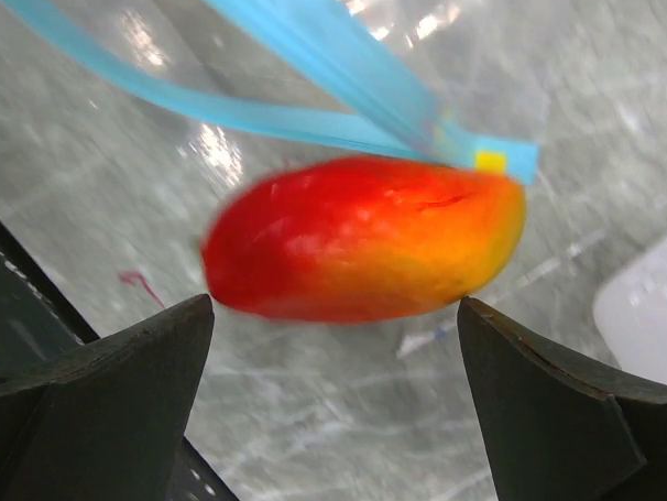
depth reading for point (368, 265) = 0.133 m.
point (284, 358) range from camera = 0.197 m.
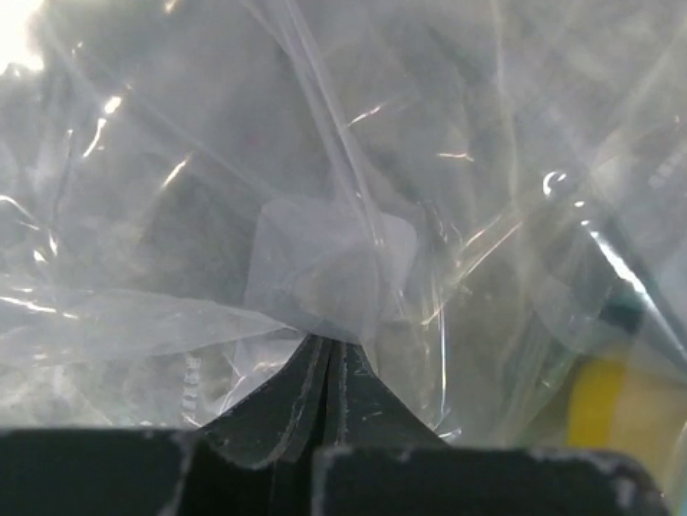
depth reading for point (367, 32) = 0.116 m.
point (414, 443) range from camera = 0.075 m.
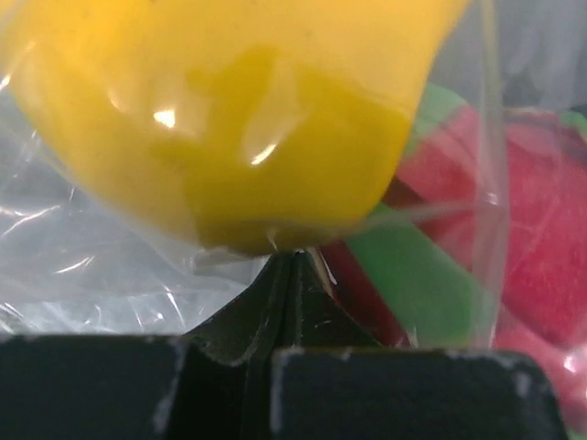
depth reading for point (316, 188) = 0.147 m.
point (350, 327) range from camera = 0.087 m.
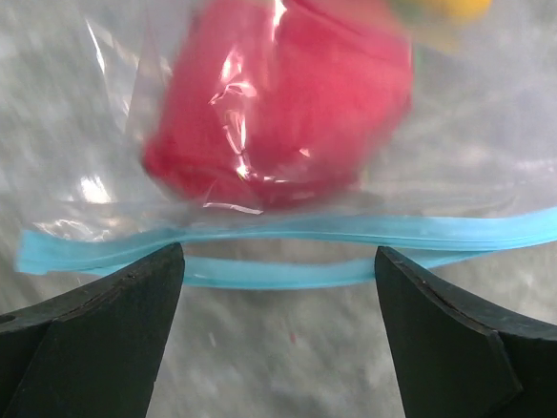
depth reading for point (63, 281) = 0.192 m.
point (412, 148) range from camera = 0.214 m.
